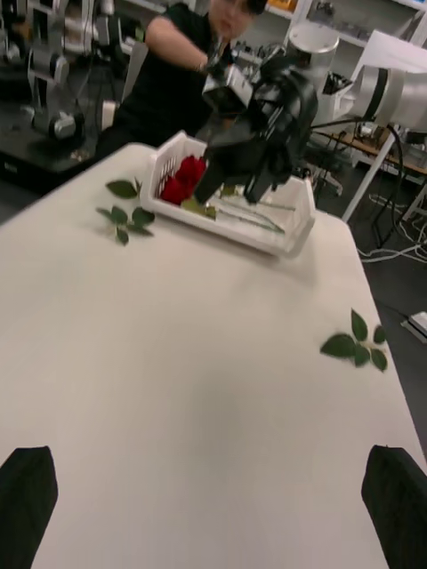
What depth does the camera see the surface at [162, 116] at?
139.1 cm.
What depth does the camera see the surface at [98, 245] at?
62.9 cm.
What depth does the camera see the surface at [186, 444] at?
39.3 cm.
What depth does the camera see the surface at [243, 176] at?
45.1 cm.
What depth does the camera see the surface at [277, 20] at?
404.0 cm.
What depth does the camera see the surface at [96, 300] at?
52.3 cm.
